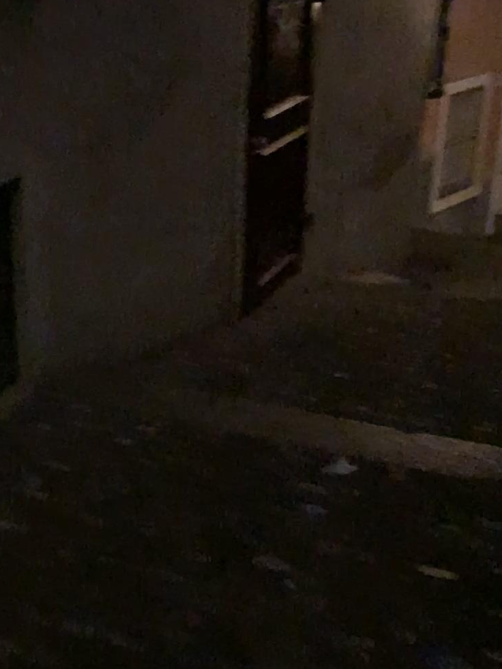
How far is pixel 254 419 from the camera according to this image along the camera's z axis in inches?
150

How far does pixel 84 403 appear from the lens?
12.6 ft

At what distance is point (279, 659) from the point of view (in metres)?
2.29

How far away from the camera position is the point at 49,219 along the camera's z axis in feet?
12.8

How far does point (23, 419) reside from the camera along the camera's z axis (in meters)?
3.63

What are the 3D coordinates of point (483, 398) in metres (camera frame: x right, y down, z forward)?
(0.93, 0.26, 4.46)

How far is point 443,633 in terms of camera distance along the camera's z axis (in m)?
2.47

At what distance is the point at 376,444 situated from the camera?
3.63m

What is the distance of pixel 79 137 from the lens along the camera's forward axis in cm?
400

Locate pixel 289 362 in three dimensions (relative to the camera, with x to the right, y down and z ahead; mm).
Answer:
(162, 121, 4632)

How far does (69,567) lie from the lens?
8.55 feet
